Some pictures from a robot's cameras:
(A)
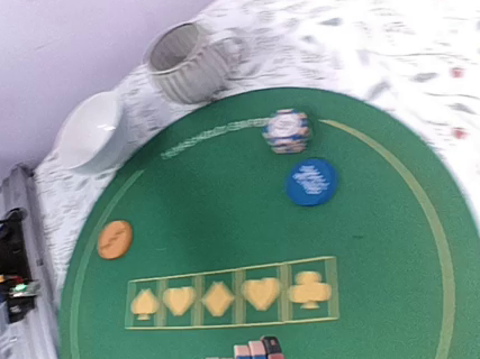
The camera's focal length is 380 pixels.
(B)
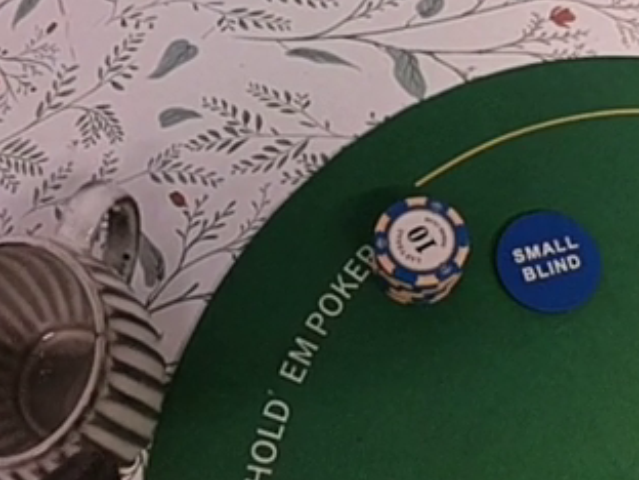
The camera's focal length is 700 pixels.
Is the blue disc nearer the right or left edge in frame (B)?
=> right
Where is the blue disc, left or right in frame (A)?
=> right
